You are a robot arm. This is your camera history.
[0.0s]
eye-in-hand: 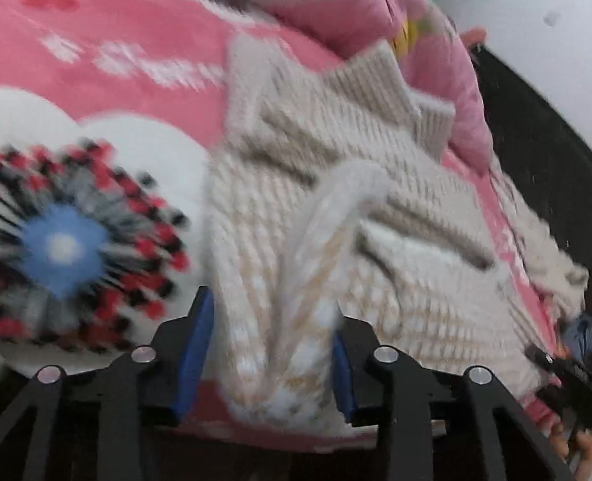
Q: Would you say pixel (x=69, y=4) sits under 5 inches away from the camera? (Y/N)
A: N.
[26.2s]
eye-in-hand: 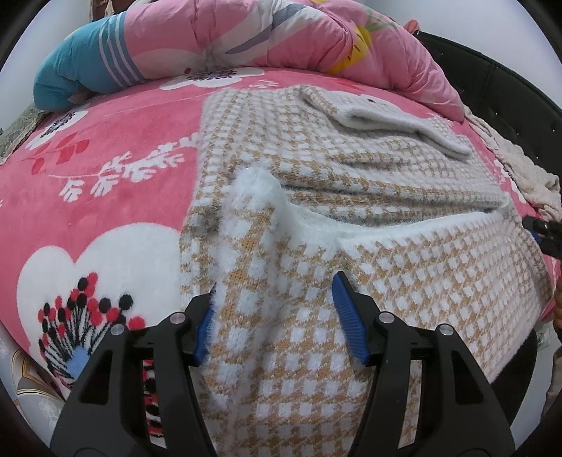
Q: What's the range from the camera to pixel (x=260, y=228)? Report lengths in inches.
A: 3.5 inches.
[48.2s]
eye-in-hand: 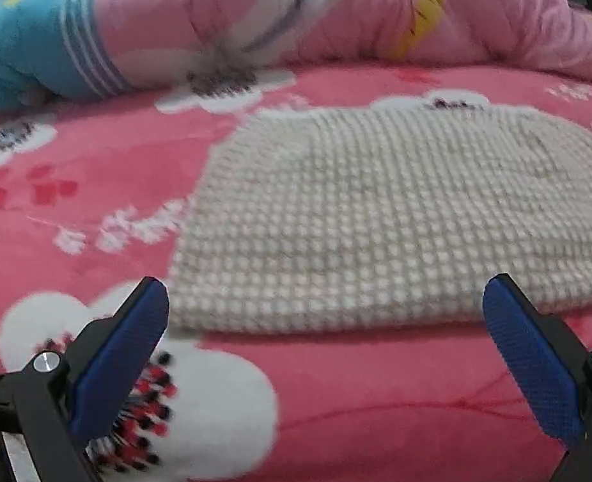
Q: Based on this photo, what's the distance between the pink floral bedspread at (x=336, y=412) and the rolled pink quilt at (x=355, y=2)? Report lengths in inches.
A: 25.6 inches.
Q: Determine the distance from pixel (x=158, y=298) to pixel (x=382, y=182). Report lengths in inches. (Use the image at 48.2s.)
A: 10.1 inches.
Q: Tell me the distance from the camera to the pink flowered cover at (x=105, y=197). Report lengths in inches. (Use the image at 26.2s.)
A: 5.6 inches.
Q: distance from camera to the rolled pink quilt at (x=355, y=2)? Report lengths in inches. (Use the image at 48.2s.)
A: 23.6 inches.
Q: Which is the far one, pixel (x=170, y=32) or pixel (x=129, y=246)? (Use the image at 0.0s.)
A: Pixel (x=170, y=32).
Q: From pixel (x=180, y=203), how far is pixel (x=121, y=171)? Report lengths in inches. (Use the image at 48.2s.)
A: 4.8 inches.
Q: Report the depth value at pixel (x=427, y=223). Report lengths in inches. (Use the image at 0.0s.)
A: 11.9 inches.
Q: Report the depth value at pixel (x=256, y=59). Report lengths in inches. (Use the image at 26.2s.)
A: 17.4 inches.
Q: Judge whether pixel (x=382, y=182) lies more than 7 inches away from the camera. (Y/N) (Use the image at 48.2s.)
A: Y.
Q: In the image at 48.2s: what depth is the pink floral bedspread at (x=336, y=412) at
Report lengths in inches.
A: 9.2 inches.
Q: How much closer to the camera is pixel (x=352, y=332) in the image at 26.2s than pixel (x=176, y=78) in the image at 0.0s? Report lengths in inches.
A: 6.3 inches.
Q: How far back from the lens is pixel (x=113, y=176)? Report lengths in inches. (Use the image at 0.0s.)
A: 6.0 inches.
